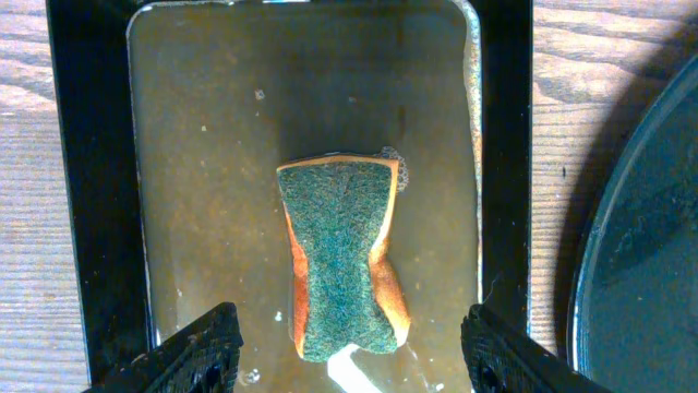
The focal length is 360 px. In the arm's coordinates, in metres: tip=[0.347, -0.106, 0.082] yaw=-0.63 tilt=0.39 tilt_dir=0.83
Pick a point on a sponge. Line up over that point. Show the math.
Sponge: pixel (340, 257)
Spot straight below the gripper: (343, 267)
Gap right in the image: about -0.001 m
Gap up in the image: about 0.005 m
Image right, in the arm's axes = (cos(yaw), sin(yaw)) = (cos(-0.63), sin(-0.63)) = (0.808, -0.589)
Image up, in the arm's axes = (-sin(yaw), cos(yaw)) = (0.589, 0.808)
Move = gap right * image right + gap up * image up = -0.001 * (0.808, -0.589) + 0.005 * (0.589, 0.808) = (0.002, 0.005) m
Target = tip + move = (0.347, -0.106) + (0.002, 0.005) = (0.349, -0.101) m
Distance to move = sqrt(0.002^2 + 0.005^2) = 0.005 m
Lined up before the move (within 0.02 m)? 0.005 < 0.02, so yes
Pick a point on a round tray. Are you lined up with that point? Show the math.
Round tray: pixel (644, 240)
Spot straight below the gripper: (343, 267)
Gap right in the image: about 0.156 m
Gap up in the image: about 0.006 m
Image right, in the arm's axes = (cos(yaw), sin(yaw)) = (cos(-0.63), sin(-0.63)) = (0.808, -0.589)
Image up, in the arm's axes = (-sin(yaw), cos(yaw)) = (0.589, 0.808)
Move = gap right * image right + gap up * image up = 0.156 * (0.808, -0.589) + 0.006 * (0.589, 0.808) = (0.130, -0.087) m
Target = tip + move = (0.347, -0.106) + (0.130, -0.087) = (0.477, -0.193) m
Distance to move = sqrt(0.130^2 + (-0.087)^2) = 0.156 m
Lined up (within 0.02 m)? 0.156 >= 0.02, so no
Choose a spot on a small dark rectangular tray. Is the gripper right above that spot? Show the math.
Small dark rectangular tray: pixel (87, 218)
Spot straight below the gripper: (343, 267)
Gap right in the image: about -0.106 m
Gap up in the image: about 0.021 m
Image right, in the arm's axes = (cos(yaw), sin(yaw)) = (cos(-0.63), sin(-0.63)) = (0.808, -0.589)
Image up, in the arm's axes = (-sin(yaw), cos(yaw)) = (0.589, 0.808)
Move = gap right * image right + gap up * image up = -0.106 * (0.808, -0.589) + 0.021 * (0.589, 0.808) = (-0.073, 0.079) m
Target = tip + move = (0.347, -0.106) + (-0.073, 0.079) = (0.274, -0.027) m
Distance to move = sqrt((-0.073)^2 + 0.079^2) = 0.108 m
Lined up (within 0.02 m)? 0.108 >= 0.02, so no
